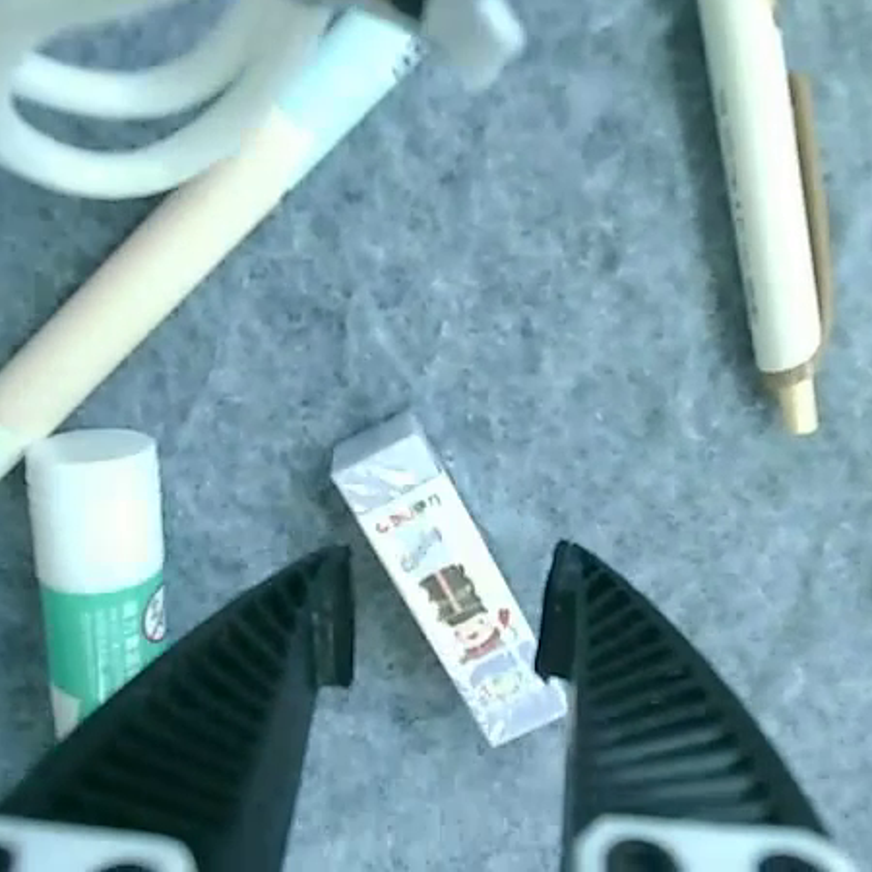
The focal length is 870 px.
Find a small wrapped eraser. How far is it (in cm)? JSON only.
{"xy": [452, 607], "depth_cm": 14.7}
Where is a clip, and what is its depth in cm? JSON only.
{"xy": [810, 194], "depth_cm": 14.2}
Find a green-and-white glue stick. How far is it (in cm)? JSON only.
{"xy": [95, 559], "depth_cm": 13.6}
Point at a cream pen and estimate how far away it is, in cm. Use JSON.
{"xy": [146, 281], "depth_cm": 13.3}
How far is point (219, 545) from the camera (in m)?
0.156
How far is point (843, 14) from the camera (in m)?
0.139
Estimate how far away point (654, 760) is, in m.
0.085
